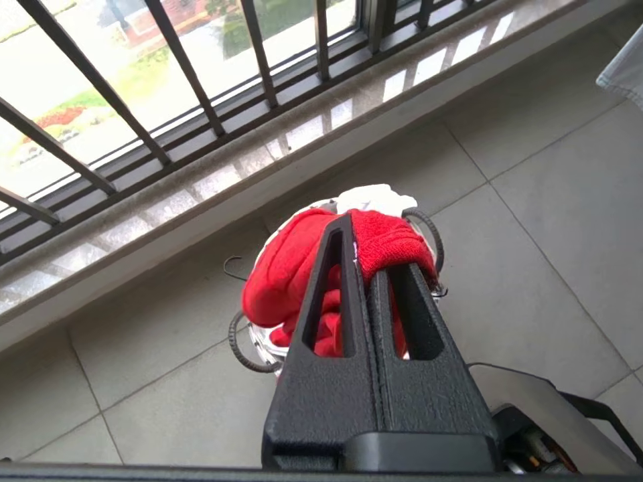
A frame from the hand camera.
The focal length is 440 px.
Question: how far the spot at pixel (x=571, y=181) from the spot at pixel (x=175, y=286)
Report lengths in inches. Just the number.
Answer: 44.8

